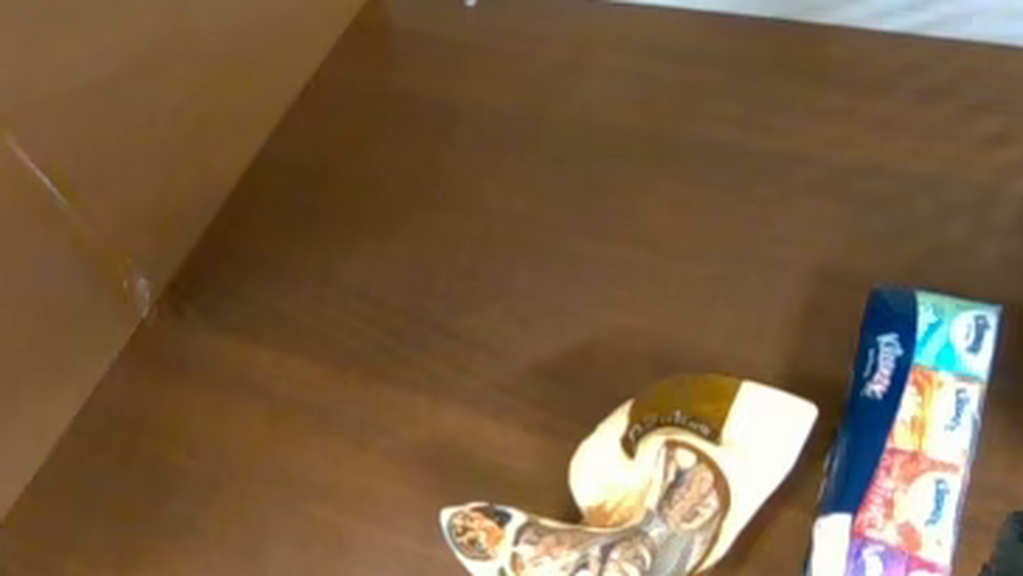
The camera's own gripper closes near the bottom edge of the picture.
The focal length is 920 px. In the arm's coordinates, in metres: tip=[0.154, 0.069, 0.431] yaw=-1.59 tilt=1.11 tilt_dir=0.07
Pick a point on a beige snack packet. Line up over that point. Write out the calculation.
Beige snack packet: at (681, 462)
Spot straight below the gripper: below the image
Error right in the image ≈ 0.021 m
Error up in the image ≈ 0.186 m
Image right, in the arm's axes = (cos(yaw), sin(yaw)) = (cos(-1.59), sin(-1.59)) = (-0.019, -1.000)
Image up, in the arm's axes = (-sin(yaw), cos(yaw)) = (1.000, -0.019)
Move = error right * image right + error up * image up = 0.021 * (-0.019, -1.000) + 0.186 * (1.000, -0.019) = (0.186, -0.025) m
New position = tip + move = (0.154, 0.069) + (0.186, -0.025) = (0.340, 0.044) m
Length of the move = sqrt(0.186^2 + (-0.025)^2) = 0.188 m
Lined up before moving (within 0.02 m)? 0.188 >= 0.02, so no
